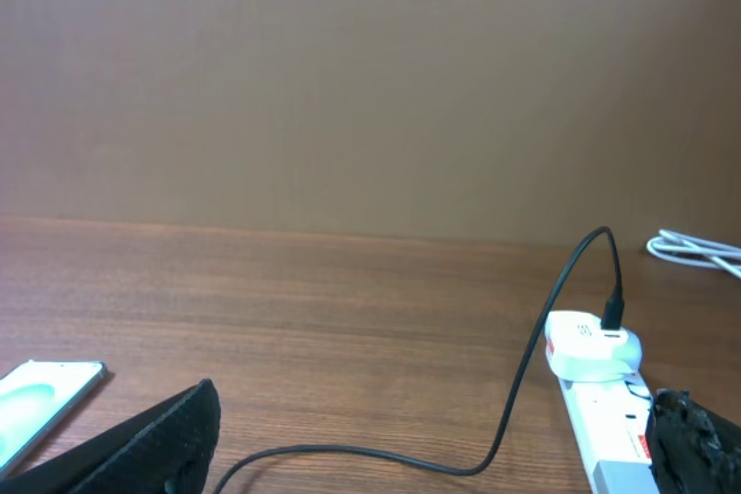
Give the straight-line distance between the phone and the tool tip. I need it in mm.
approximately 385 millimeters

